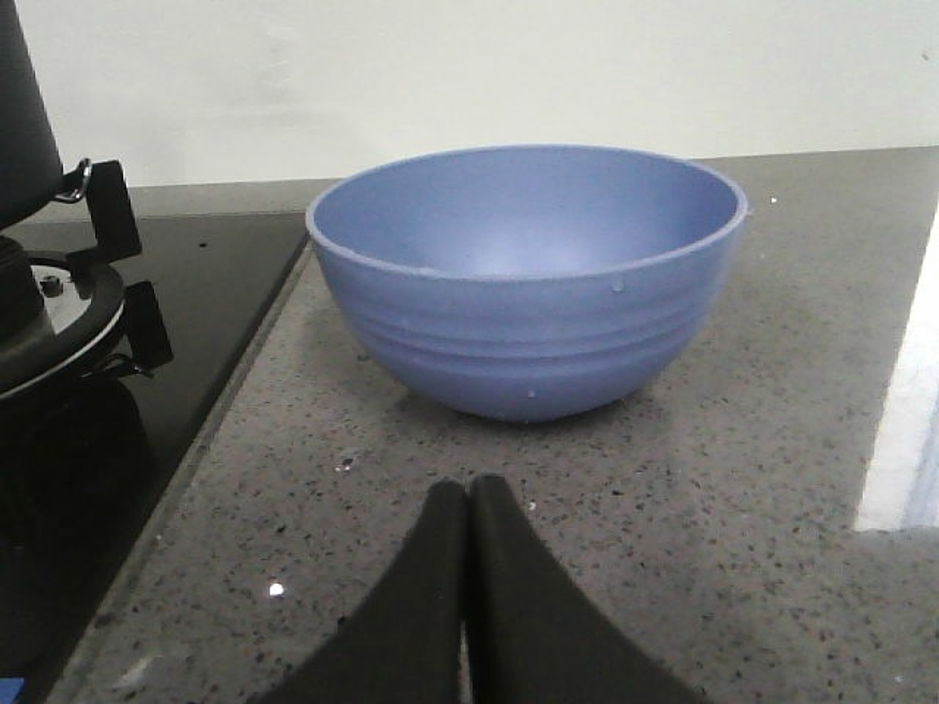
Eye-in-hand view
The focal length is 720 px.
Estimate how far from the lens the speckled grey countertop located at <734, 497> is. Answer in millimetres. Looks like 218 mm.
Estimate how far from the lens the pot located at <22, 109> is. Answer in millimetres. Looks like 283 mm.
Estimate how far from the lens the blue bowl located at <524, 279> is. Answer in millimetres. Looks like 186 mm.
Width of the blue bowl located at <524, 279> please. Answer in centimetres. Close to 12.0 cm.
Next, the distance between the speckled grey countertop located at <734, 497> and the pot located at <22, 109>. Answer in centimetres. Roughly 29.7 cm in a straight line.
